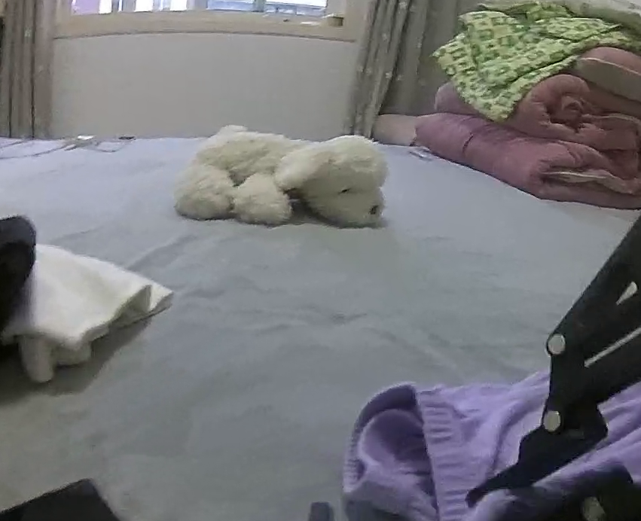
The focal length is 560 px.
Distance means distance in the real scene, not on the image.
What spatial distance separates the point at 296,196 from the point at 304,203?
0.01 m

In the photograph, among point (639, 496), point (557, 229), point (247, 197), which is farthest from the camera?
point (557, 229)

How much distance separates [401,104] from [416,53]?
0.870ft

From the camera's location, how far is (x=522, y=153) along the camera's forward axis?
121.4 centimetres

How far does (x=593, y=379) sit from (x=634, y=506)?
0.05 metres

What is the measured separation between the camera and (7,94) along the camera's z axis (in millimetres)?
2159

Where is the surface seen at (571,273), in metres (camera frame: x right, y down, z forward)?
(0.303, 0.006, 0.641)

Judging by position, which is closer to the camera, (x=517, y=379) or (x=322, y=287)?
(x=517, y=379)

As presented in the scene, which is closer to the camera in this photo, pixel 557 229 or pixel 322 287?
pixel 322 287

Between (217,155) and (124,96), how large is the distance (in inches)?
76.64

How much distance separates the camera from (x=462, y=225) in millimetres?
799

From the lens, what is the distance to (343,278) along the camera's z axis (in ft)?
1.73

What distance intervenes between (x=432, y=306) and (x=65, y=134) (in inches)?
95.21

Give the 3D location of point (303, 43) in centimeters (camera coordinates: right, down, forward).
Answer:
(-8.6, -104.9, 256.2)

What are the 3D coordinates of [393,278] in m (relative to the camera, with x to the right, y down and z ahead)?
(0.070, 0.016, 0.542)

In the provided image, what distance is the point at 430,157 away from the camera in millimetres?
1549

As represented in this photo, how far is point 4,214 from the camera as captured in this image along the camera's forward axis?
699mm

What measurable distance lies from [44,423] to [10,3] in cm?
249.8

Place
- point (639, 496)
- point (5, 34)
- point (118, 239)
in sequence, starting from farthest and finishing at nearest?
point (5, 34) → point (118, 239) → point (639, 496)

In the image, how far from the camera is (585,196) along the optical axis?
1200 millimetres

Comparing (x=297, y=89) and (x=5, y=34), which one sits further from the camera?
(x=297, y=89)

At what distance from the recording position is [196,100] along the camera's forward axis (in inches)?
99.42

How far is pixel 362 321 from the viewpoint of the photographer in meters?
0.44
